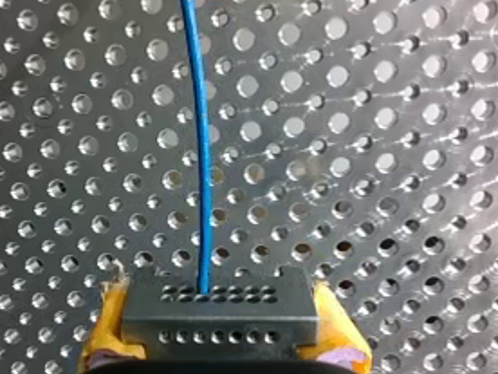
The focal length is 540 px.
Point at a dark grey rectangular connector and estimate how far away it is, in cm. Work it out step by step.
Location: (246, 322)
Opposite edges: (123, 313), (314, 313)
Apparent size = 314 - 123 = 191 px
Actual size: about 4.0 cm
Depth = focal length * actual size / apparent size = 540 * 4.0 / 191 = 11.3 cm
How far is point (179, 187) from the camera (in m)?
0.265
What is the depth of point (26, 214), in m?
0.281
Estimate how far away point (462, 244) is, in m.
0.252
